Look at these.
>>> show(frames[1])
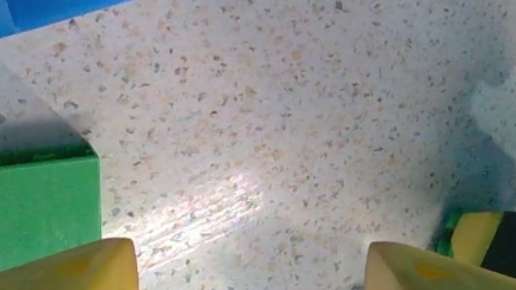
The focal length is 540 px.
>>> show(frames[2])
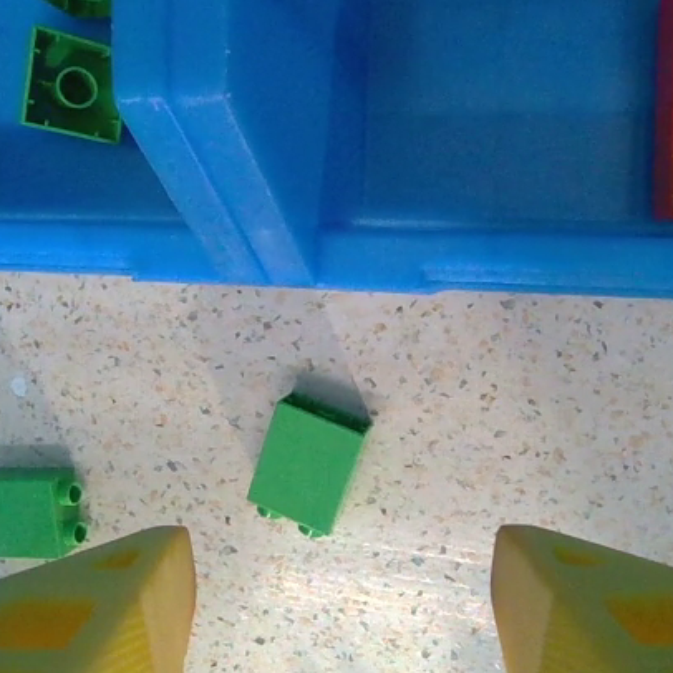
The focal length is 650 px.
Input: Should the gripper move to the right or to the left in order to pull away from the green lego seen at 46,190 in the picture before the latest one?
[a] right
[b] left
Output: [a] right
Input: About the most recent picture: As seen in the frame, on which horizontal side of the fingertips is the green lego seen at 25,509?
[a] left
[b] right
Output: [a] left
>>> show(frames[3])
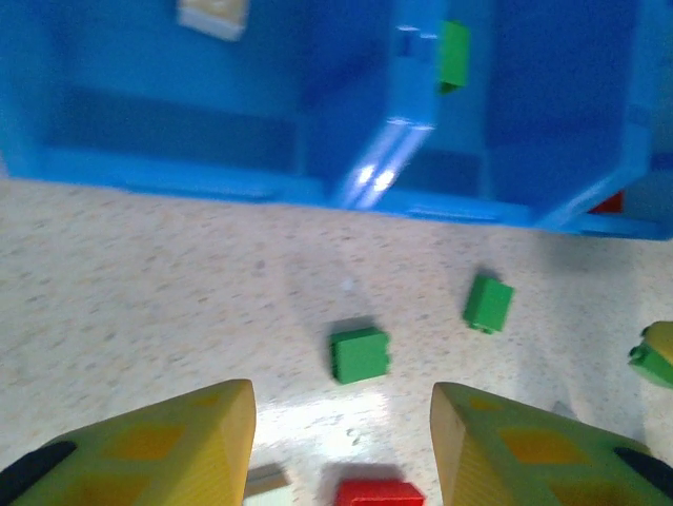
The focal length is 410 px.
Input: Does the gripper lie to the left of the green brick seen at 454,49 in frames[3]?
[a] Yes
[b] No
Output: [a] Yes
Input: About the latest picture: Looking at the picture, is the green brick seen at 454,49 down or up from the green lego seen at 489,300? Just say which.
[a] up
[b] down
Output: [a] up
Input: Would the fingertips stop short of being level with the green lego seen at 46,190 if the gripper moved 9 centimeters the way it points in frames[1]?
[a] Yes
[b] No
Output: [b] No
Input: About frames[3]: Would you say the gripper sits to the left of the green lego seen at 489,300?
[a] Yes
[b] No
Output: [a] Yes
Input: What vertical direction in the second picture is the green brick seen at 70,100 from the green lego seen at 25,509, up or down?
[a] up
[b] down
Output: [a] up
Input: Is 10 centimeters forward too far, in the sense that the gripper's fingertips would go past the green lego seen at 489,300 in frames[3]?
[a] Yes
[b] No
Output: [b] No
